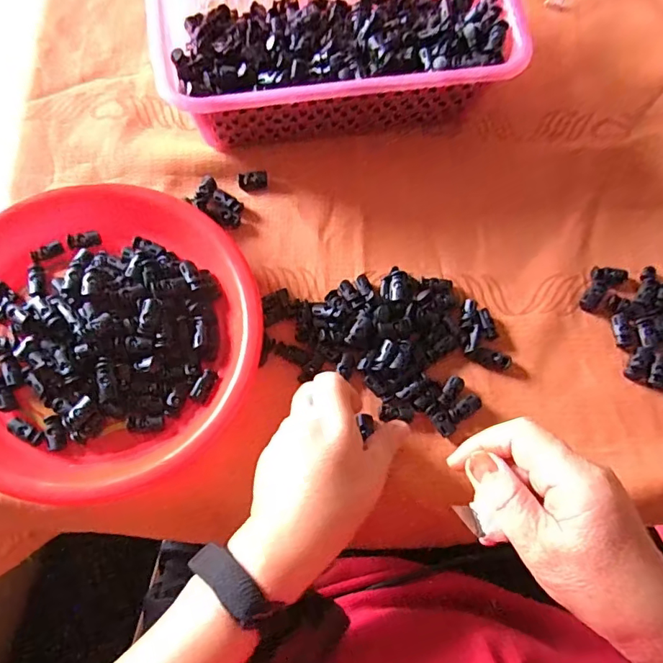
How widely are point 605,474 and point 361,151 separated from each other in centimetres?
35.8

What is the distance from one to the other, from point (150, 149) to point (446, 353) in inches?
13.00

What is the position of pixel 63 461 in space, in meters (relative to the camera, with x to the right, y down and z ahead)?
(-0.199, 0.098, 0.335)

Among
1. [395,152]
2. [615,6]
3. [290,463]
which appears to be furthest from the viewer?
[615,6]

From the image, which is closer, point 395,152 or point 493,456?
point 493,456

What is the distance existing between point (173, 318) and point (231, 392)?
0.07 meters

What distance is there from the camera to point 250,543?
27.5cm

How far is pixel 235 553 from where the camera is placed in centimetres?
27.3

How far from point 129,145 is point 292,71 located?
0.542 ft

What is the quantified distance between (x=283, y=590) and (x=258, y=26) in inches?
19.02

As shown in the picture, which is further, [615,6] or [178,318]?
[615,6]

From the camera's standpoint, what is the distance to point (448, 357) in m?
0.42

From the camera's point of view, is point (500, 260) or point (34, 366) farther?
point (500, 260)

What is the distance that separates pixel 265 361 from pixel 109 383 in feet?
0.41

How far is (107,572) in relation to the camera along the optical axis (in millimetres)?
741

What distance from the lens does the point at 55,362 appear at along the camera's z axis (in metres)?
0.35

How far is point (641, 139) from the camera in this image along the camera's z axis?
522 millimetres

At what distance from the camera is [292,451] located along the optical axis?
12.41 inches

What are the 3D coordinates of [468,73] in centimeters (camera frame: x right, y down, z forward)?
(10.7, -20.3, 45.3)

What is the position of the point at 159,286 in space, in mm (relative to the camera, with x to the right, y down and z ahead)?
(-138, -32, 386)

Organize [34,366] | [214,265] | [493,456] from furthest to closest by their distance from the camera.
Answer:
[214,265] → [34,366] → [493,456]

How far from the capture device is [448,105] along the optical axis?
0.49 metres

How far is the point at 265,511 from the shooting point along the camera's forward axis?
291 millimetres
